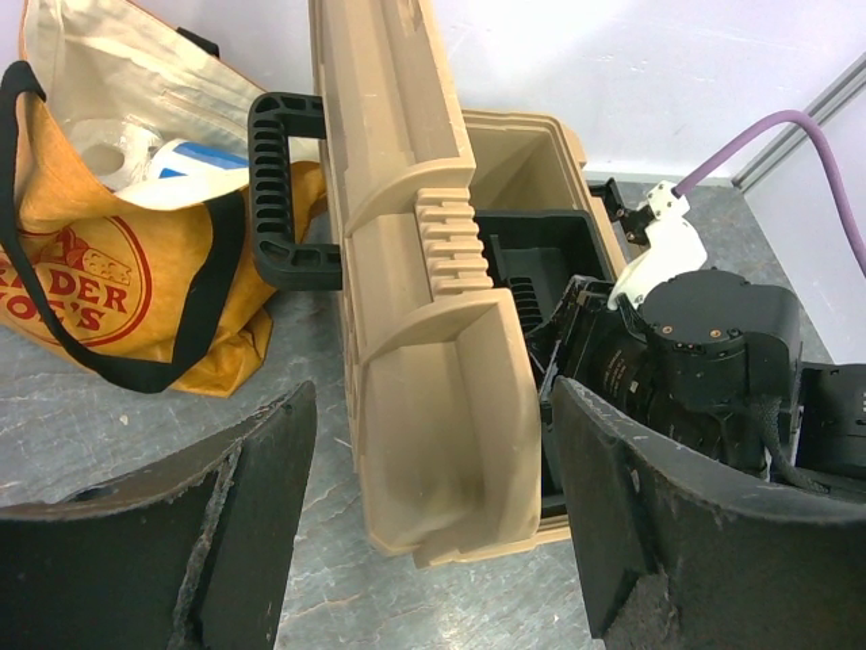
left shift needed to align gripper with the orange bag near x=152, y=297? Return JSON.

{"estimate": true}

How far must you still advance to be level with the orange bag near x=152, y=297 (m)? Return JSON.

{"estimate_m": 0.231}

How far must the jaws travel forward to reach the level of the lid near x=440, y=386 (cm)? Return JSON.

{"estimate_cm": 1.5}

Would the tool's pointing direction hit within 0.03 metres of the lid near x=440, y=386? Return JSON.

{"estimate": true}

